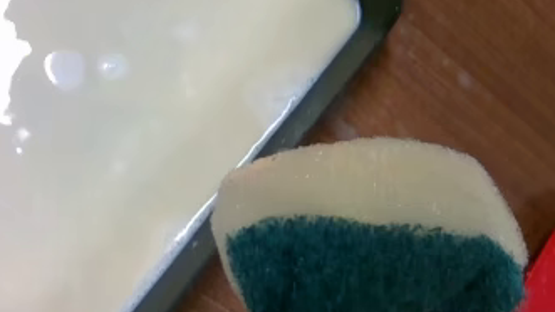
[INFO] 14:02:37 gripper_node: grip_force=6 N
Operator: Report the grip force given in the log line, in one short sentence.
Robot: The grip force is 6 N.
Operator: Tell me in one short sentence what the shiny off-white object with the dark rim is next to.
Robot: It is next to a two-coloured sponge.
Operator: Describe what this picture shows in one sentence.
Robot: A close-up shows a cream and dark green sponge beside a dark-rimmed, shiny off-white object on a brown wood-look surface, with a bit of something red at the right edge.
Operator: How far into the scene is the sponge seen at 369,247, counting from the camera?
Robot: around 7.7 centimeters
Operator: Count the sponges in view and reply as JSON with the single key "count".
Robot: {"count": 1}
